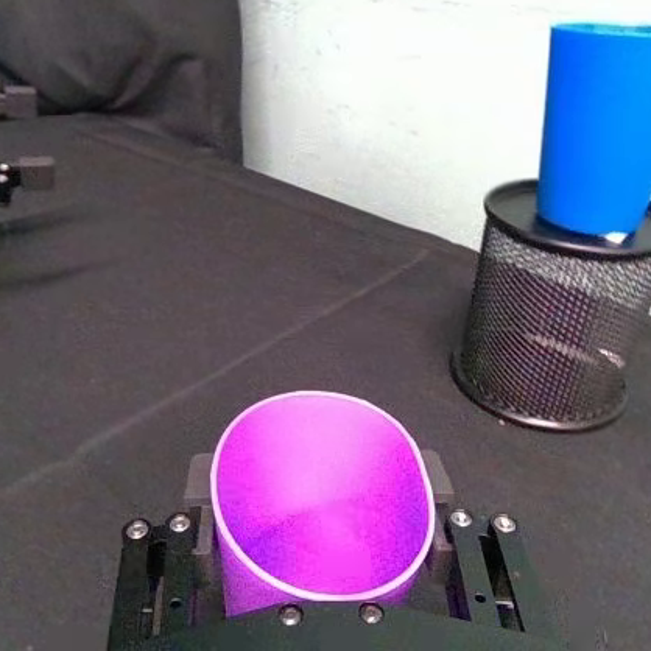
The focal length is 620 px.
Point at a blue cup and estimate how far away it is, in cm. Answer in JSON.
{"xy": [625, 83], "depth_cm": 23.1}
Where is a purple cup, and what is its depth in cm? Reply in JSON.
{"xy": [321, 483], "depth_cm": 17.2}
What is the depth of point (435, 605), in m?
0.212
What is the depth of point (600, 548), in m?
0.237
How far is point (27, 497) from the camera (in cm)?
25.7
